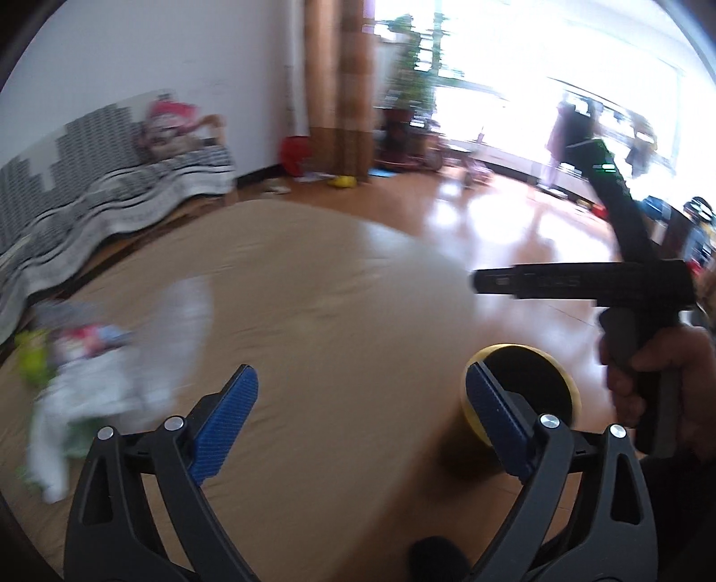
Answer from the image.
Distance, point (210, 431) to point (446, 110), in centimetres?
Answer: 321.7
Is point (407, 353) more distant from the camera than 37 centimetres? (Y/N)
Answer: N.
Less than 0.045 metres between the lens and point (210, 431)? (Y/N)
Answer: N.
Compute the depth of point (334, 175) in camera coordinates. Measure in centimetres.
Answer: 207.7
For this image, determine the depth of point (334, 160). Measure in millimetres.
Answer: 2028
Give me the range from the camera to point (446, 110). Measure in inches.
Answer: 94.3
